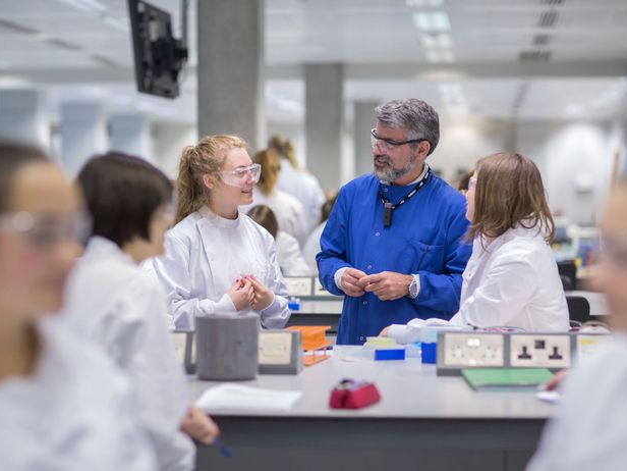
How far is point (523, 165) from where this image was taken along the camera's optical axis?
3419mm

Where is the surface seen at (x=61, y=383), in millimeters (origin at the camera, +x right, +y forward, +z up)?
(-404, 1584, -238)

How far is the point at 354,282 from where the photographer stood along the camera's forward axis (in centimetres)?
387

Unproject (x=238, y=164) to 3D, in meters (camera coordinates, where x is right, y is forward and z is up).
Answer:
(-0.28, 3.72, 0.27)

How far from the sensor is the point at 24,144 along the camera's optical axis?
158cm

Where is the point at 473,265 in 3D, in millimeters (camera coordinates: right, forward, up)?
(569, 3522, -107)

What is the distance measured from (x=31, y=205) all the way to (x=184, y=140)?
92.8 ft

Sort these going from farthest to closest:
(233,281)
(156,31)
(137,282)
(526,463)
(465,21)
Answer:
(465,21) → (156,31) → (233,281) → (526,463) → (137,282)

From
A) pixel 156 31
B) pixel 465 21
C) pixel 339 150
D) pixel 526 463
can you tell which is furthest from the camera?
pixel 339 150

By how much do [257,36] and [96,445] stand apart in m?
7.31

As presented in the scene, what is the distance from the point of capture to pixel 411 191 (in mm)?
4092

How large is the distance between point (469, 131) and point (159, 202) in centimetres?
2692

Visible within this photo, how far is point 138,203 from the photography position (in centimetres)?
225

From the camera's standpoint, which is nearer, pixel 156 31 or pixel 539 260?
pixel 539 260

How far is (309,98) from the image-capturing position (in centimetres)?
1663

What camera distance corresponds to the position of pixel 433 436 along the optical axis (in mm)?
2553

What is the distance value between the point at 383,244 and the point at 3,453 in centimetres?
267

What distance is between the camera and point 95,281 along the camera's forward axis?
2.13 metres

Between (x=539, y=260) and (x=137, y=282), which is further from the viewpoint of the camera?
(x=539, y=260)

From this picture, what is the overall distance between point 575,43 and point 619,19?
6.75ft

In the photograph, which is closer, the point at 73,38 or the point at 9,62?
the point at 73,38

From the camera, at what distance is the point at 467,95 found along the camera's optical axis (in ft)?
71.4

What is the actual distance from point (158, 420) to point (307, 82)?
591 inches
